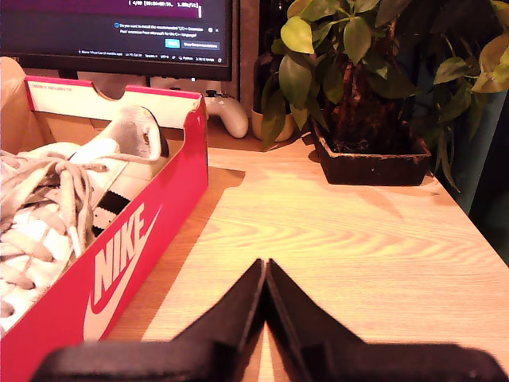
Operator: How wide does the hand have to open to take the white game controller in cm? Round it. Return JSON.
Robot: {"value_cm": 4}
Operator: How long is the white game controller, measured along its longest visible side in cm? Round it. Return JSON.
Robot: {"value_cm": 7}
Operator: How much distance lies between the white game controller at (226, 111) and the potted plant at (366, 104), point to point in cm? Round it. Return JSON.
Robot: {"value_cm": 20}
